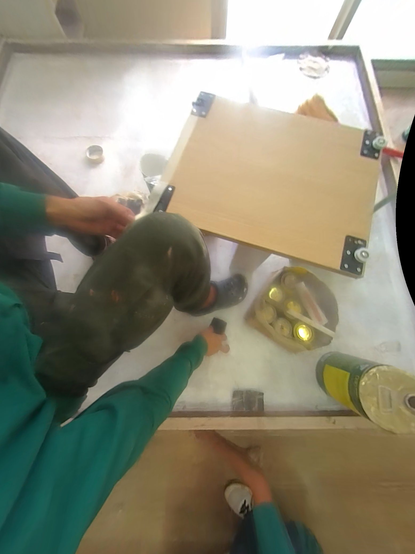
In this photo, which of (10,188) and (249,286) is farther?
(249,286)

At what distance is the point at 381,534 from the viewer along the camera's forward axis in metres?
0.87

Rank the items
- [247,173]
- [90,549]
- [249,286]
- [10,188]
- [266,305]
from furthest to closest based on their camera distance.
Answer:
1. [90,549]
2. [249,286]
3. [266,305]
4. [247,173]
5. [10,188]

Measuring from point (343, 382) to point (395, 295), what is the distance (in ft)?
1.64

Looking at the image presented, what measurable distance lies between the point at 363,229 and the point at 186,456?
120.4 centimetres

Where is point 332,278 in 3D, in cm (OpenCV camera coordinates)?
(53.6, 0.6, 76.3)

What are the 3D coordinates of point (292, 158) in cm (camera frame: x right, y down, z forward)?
(21.2, -29.6, 44.8)

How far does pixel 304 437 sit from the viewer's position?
93.1cm

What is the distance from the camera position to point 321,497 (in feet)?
2.78

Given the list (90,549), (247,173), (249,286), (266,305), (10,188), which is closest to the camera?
(10,188)

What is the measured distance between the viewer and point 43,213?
1.031 ft

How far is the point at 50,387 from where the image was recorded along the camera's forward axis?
0.916ft

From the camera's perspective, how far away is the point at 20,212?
0.990ft

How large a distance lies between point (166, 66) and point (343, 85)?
1054mm

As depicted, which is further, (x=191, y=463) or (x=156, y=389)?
(x=191, y=463)

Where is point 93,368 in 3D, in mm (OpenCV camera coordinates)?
(-174, 139, 273)

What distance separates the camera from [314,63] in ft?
3.45

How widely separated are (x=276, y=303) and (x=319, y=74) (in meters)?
1.43

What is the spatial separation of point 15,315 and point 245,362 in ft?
2.09

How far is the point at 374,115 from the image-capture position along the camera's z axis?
993mm

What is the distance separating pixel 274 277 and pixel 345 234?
11.46 inches

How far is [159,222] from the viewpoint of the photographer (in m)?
0.26

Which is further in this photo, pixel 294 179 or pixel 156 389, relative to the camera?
pixel 294 179
